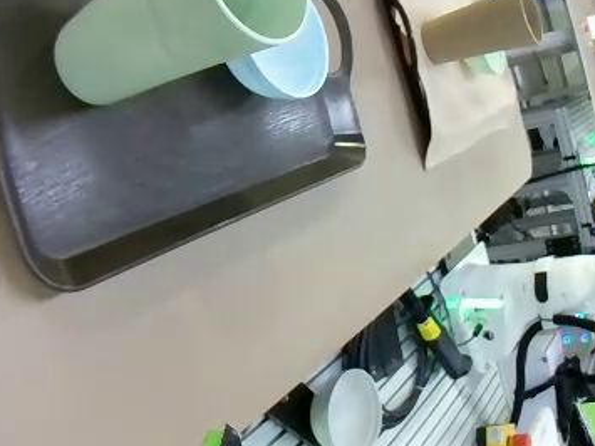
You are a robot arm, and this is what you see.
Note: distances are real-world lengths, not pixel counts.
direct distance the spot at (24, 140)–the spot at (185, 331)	0.18 metres
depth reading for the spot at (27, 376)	0.34 metres
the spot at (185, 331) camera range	0.45 metres
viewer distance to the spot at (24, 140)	0.36 metres
